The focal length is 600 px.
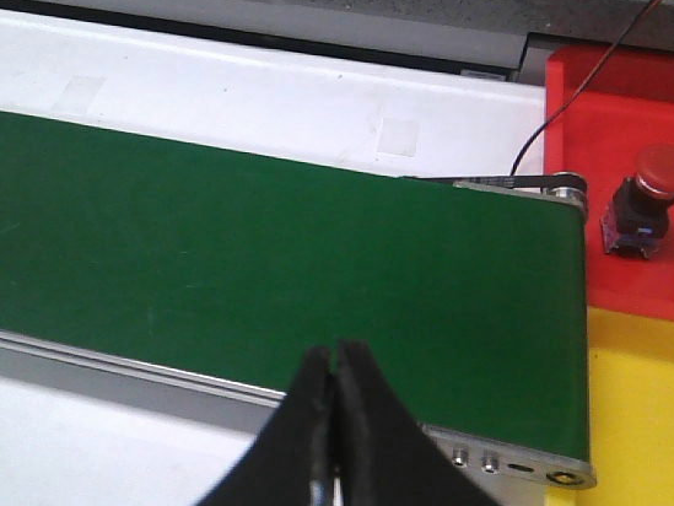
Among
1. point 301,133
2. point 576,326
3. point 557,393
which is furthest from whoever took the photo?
point 301,133

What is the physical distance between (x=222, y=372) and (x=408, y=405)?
0.299 feet

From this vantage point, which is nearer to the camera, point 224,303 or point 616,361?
point 224,303

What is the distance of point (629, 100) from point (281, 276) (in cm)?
36.0

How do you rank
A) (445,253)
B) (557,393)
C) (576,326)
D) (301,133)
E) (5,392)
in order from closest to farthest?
1. (557,393)
2. (576,326)
3. (445,253)
4. (5,392)
5. (301,133)

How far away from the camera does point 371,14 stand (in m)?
0.498

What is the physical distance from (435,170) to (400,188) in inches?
4.51

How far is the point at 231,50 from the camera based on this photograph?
553 millimetres

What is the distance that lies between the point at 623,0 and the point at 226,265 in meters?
0.348

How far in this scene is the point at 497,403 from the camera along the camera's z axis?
29.0 centimetres

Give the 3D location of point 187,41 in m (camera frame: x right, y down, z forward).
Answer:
(-0.141, -0.199, 0.561)

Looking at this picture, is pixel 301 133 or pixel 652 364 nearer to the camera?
pixel 652 364

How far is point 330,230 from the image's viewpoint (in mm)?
347

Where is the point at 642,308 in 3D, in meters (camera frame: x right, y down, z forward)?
(0.180, 0.033, 0.364)

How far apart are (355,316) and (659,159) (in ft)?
0.700

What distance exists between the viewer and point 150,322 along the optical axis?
314 mm

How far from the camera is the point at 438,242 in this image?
34.2cm

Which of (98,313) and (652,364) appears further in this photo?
(652,364)

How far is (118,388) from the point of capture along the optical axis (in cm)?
36.6

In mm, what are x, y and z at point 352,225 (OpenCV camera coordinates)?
(9, -16, 349)

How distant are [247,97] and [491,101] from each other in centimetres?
21.0

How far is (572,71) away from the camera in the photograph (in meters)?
0.496

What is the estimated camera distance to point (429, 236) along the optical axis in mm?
344
